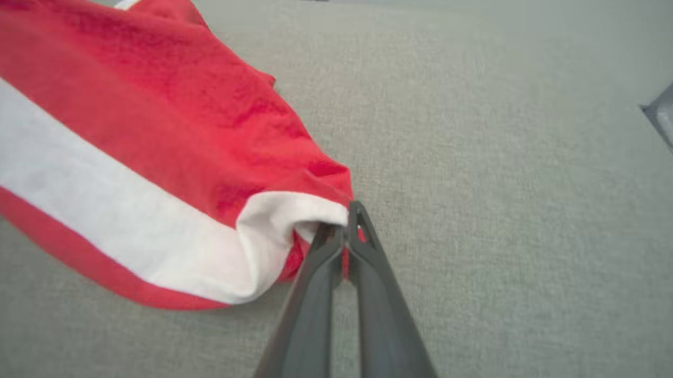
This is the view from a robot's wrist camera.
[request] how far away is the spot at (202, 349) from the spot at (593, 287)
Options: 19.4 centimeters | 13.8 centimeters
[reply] 19.4 centimeters
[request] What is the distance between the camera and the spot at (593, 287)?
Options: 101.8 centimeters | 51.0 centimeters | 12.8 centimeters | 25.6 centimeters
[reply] 12.8 centimeters
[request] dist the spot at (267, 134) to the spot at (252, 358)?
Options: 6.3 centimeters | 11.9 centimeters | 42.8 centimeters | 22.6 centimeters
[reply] 11.9 centimeters
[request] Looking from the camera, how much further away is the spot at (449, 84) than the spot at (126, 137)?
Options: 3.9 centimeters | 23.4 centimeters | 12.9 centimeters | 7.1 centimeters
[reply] 7.1 centimeters
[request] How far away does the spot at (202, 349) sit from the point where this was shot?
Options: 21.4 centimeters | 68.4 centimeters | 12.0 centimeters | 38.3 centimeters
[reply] 12.0 centimeters
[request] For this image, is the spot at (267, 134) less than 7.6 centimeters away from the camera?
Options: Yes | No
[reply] No
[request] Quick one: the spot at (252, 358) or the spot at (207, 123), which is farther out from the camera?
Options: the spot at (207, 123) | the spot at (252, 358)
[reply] the spot at (207, 123)
